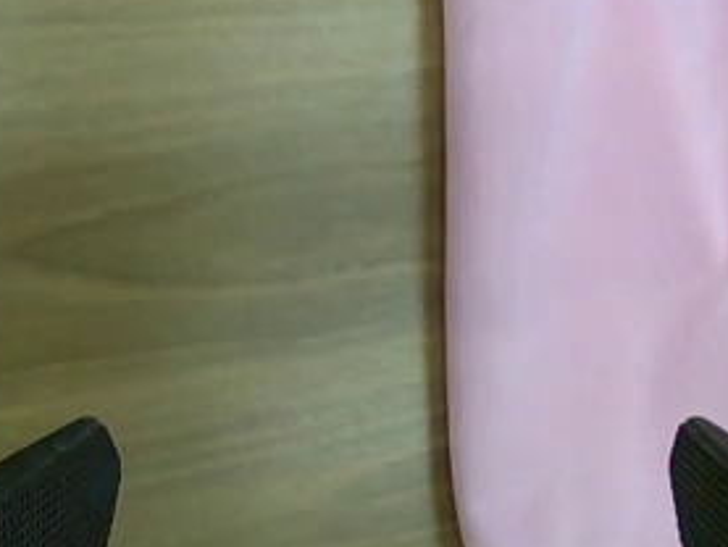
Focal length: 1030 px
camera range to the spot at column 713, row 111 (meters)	0.275
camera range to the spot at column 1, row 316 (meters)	0.223
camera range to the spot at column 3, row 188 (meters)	0.220
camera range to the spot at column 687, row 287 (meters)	0.277
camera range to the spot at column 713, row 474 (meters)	0.125
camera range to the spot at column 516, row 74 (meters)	0.254
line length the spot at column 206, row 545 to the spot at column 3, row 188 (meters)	0.093
